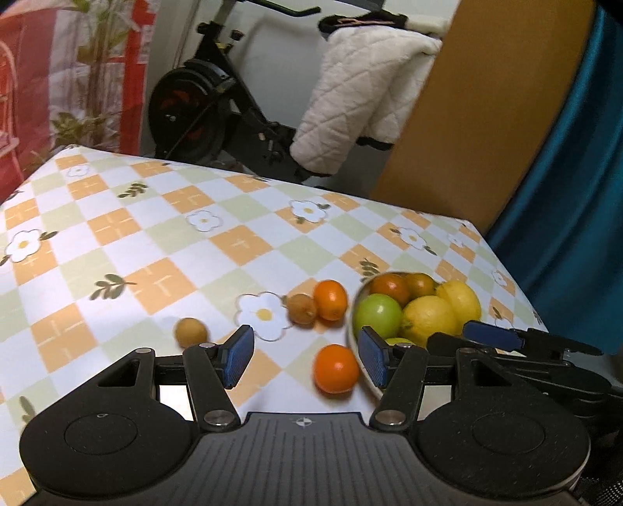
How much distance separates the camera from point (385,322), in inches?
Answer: 9.9in.
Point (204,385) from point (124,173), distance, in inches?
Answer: 16.4in.
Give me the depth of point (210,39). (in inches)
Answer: 33.0in.
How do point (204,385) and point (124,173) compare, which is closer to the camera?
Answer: Point (204,385).
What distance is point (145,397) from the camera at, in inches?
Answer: 2.4in.
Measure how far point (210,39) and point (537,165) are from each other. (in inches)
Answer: 45.7in.
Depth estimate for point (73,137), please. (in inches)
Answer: 24.2in.
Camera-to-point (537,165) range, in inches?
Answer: 19.3in.
